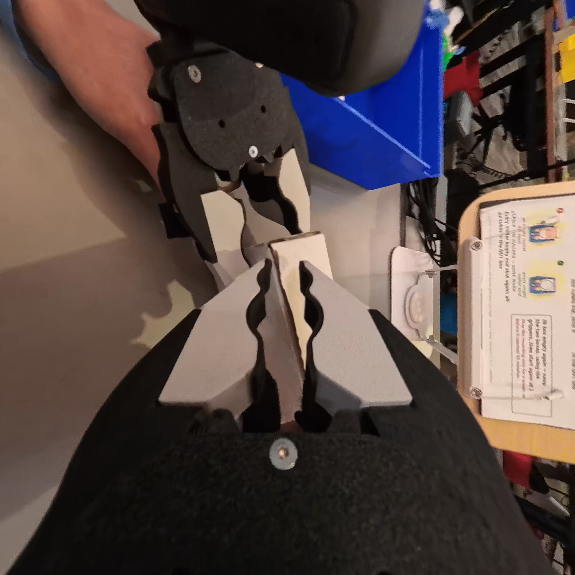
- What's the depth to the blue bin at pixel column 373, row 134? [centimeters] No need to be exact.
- 24 cm.
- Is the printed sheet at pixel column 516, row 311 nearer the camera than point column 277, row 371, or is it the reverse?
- Point column 277, row 371.
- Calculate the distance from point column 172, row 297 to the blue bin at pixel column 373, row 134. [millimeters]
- 253 mm.
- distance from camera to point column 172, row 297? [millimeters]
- 216 mm.
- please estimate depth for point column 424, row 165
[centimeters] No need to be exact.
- 30 cm.
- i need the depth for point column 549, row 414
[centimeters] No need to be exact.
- 30 cm.
